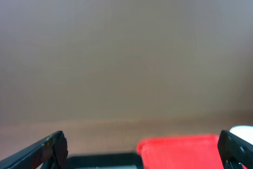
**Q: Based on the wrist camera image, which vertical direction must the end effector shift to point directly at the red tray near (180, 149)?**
down

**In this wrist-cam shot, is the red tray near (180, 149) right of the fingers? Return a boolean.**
true

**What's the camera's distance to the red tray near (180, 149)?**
45.8 centimeters

